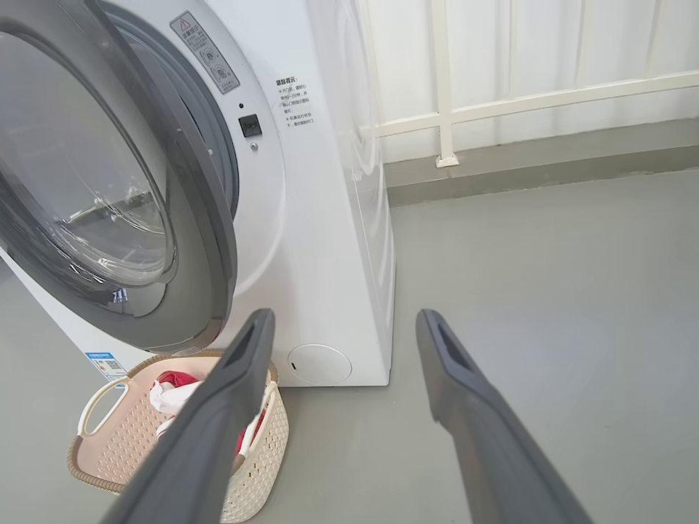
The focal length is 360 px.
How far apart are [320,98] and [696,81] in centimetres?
122.2

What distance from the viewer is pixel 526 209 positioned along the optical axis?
983 mm

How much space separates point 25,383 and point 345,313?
0.86m

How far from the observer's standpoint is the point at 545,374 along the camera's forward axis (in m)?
0.56

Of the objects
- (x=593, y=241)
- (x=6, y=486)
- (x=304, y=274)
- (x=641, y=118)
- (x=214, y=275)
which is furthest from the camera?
(x=641, y=118)

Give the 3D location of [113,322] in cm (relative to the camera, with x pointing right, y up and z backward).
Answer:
(-32.4, -8.4, -47.1)

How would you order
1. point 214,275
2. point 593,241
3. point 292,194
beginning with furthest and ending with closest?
point 593,241
point 292,194
point 214,275

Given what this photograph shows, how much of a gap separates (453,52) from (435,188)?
0.39 metres

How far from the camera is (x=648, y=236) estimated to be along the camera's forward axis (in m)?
0.78

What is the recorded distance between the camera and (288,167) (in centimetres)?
38.6

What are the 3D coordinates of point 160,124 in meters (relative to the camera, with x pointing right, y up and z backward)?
(-0.131, 0.095, -0.238)

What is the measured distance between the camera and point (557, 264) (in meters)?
0.78

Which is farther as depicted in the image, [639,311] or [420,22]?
[420,22]

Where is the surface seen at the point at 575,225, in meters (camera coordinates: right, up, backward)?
(0.541, 0.087, -0.871)

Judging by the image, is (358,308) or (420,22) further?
(420,22)

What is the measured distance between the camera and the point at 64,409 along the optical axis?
0.71 meters

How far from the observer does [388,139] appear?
117.6 centimetres

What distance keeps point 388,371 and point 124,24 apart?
1.858ft

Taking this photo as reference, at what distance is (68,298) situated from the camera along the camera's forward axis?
0.50m

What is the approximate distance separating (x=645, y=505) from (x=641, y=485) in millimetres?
23

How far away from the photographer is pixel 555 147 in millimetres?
1119

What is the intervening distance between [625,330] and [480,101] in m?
0.78

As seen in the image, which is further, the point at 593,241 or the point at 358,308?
the point at 593,241
